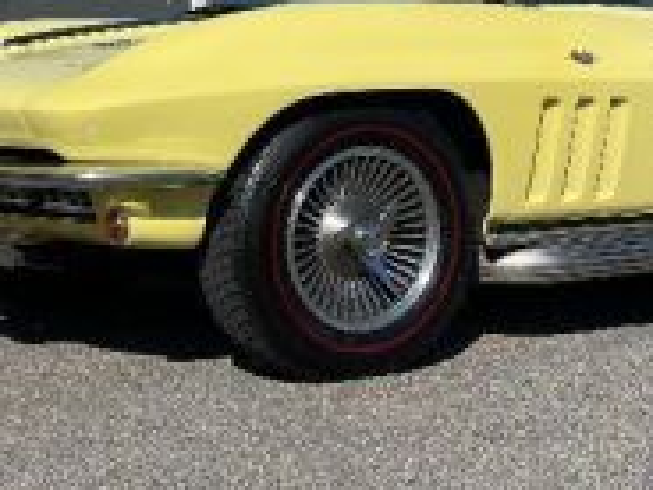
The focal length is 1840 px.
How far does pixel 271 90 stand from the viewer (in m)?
4.82

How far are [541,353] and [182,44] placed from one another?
1507 millimetres

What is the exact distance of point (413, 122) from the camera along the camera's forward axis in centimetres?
512

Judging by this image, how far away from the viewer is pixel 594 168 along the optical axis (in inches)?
218

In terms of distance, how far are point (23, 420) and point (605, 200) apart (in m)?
1.93

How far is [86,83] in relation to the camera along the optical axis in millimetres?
4731

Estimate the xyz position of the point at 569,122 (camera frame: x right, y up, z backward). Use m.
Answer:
(0.73, 0.37, -5.44)

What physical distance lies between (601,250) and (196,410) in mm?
1444

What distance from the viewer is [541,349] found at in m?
5.58

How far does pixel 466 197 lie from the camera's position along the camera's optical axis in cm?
526

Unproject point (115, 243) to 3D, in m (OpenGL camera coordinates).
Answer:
(-0.54, 0.01, -4.81)

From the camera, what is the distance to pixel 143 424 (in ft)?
15.1

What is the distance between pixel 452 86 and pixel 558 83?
0.41 metres

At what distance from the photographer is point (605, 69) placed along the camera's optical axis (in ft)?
18.0

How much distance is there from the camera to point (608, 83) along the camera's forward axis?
549cm

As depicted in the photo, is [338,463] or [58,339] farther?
[58,339]

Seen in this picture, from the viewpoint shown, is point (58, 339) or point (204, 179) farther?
point (58, 339)

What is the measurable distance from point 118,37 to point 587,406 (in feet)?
5.59

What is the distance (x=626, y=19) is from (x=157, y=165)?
182 cm

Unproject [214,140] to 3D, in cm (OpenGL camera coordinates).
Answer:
(-29, 27, -476)
